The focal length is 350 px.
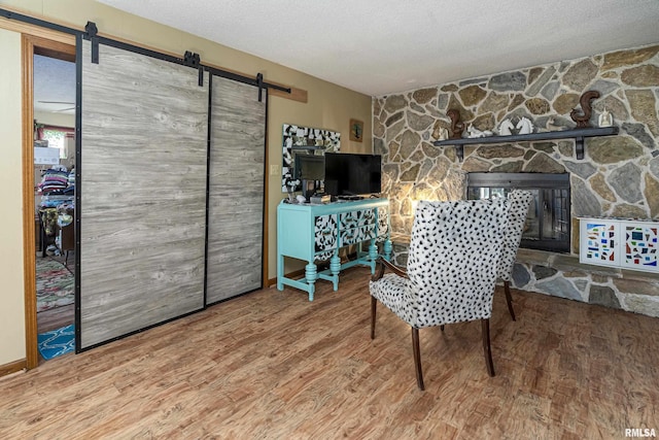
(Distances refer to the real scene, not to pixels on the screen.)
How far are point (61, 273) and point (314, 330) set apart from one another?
346 cm

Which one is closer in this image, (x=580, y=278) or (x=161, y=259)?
(x=161, y=259)

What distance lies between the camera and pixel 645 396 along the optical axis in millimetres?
1921

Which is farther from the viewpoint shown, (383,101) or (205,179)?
(383,101)

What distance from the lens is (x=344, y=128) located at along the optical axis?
4633mm

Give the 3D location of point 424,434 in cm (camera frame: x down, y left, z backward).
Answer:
(101, -45, -166)

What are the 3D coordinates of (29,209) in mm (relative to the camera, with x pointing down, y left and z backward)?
(-64, 1865, -2186)

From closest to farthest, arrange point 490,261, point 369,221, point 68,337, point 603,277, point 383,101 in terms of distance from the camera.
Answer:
1. point 490,261
2. point 68,337
3. point 603,277
4. point 369,221
5. point 383,101

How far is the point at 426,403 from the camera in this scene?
6.16ft

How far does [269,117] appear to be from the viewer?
361 centimetres

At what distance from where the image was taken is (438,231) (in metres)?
1.90

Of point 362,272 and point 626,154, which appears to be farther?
point 362,272

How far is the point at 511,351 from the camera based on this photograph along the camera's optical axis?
2.43 m

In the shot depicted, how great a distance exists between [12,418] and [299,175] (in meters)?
2.90

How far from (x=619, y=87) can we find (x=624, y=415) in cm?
300

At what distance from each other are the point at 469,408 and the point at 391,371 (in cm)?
49

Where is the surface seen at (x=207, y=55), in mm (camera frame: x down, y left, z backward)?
(-1428, 1058, -3049)

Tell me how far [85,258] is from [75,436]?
1.17 m

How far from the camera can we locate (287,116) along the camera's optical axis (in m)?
3.81

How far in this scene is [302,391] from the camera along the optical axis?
78.1 inches

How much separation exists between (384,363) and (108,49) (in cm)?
280

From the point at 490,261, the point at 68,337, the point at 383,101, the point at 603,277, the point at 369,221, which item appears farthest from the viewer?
the point at 383,101

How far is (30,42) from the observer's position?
215 centimetres
